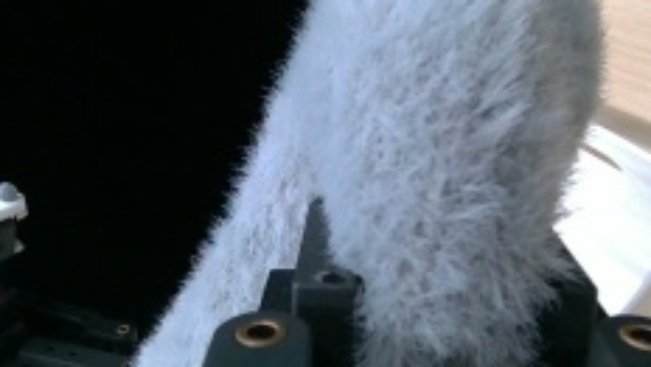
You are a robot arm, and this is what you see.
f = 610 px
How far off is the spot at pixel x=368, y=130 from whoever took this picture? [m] 0.085m.
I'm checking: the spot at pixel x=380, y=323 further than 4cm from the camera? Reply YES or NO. YES.
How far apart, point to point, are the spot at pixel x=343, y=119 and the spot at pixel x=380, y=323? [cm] 3.0cm.
